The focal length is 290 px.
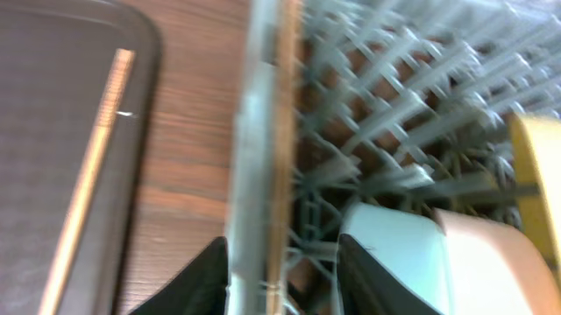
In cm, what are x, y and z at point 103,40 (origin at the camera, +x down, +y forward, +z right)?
(-10.2, 24.8, -15.3)

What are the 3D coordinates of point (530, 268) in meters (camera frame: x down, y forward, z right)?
(0.055, 0.139, 0.125)

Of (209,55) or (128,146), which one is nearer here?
(128,146)

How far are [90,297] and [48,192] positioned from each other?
8.3 cm

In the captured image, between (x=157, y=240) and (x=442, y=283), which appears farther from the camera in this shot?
(x=157, y=240)

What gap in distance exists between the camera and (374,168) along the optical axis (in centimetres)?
27.8

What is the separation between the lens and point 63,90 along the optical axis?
0.231 m

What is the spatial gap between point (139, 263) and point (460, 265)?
212 mm

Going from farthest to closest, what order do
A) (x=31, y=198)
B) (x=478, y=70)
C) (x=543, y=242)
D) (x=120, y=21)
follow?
(x=478, y=70) > (x=120, y=21) > (x=31, y=198) > (x=543, y=242)

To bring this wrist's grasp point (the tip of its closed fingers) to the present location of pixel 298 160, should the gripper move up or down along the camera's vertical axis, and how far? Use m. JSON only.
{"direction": "up", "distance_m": 0.031}

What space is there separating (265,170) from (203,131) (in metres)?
0.114

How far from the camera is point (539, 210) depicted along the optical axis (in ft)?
0.460

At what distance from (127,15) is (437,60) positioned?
31.2 centimetres

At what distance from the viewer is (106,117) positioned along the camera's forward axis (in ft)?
0.757

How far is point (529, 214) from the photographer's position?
0.145m

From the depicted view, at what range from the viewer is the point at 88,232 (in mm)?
209

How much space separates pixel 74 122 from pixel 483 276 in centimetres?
29.3

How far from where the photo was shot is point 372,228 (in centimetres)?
15.9

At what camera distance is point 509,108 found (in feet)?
0.974

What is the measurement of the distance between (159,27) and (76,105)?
104 millimetres

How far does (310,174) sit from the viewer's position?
0.821 ft

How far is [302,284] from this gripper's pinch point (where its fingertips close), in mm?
154

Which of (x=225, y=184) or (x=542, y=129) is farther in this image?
(x=225, y=184)

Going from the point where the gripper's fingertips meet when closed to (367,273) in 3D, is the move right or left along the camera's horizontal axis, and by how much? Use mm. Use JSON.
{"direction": "right", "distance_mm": 22}

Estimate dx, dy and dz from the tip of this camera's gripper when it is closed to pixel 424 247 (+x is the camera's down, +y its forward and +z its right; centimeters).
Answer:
(1.4, 5.5, 7.8)

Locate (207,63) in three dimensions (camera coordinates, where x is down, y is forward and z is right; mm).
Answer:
(-89, 272, -67)

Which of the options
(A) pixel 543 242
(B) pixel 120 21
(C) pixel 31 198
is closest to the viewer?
(A) pixel 543 242
